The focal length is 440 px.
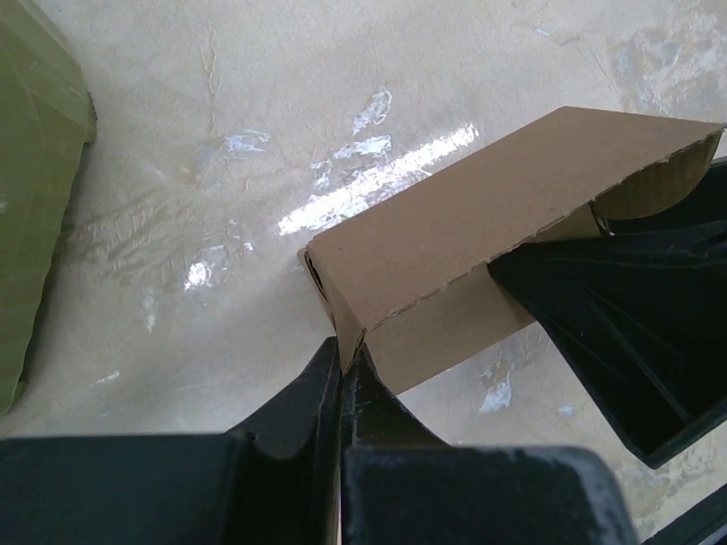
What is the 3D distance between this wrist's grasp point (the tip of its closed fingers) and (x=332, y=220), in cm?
12.0

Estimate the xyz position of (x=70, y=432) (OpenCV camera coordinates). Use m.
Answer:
(-0.161, 0.084, 0.235)

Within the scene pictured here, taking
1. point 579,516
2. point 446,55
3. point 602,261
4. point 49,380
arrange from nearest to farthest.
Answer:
point 579,516 → point 602,261 → point 49,380 → point 446,55

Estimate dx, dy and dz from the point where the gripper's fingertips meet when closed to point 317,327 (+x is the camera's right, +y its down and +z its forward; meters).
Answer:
(-0.022, 0.005, 0.105)

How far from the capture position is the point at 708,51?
0.29 metres

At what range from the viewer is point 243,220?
24.6 centimetres

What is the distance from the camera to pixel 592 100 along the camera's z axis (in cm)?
27.6

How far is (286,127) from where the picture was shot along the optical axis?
0.814 feet

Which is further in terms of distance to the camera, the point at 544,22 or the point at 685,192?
the point at 544,22

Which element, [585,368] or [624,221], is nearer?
[585,368]

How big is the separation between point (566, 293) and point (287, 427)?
102 millimetres

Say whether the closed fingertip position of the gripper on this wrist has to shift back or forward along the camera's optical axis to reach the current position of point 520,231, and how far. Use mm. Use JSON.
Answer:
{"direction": "back", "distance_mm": 33}

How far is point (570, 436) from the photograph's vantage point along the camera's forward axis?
0.28m

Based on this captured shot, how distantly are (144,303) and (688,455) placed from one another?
357mm

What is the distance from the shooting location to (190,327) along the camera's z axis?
0.24 m

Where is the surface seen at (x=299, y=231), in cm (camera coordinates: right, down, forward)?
(-4.0, -2.5, 25.1)

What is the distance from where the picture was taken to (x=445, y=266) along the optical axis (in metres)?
0.11

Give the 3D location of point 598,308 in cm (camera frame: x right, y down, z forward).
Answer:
(6.9, 1.0, 13.4)

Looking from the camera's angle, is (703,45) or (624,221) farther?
(703,45)

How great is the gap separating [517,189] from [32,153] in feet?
0.58

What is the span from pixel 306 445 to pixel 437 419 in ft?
0.71

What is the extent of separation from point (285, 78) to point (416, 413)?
0.21 m

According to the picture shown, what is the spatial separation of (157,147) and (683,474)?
1.270ft

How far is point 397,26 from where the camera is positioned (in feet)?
0.84

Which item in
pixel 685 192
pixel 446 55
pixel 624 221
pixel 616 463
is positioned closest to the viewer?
pixel 685 192

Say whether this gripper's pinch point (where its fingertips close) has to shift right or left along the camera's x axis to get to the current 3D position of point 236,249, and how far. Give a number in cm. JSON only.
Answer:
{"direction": "left", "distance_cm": 6.6}

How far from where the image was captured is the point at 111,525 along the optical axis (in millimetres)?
29
